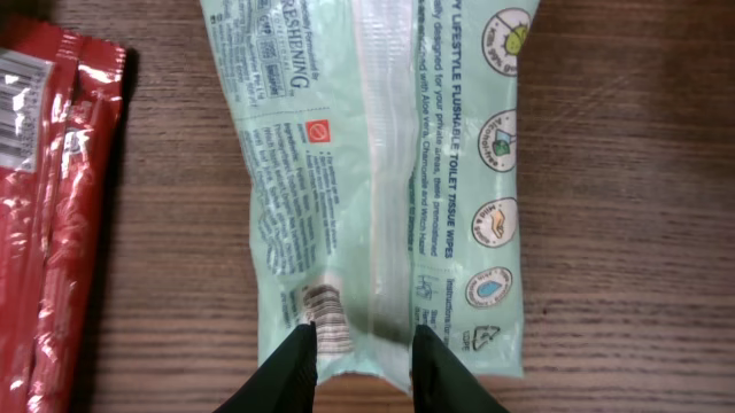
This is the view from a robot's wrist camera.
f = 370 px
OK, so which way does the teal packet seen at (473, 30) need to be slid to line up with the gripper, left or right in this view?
left
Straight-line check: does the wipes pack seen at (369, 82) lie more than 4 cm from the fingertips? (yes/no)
yes
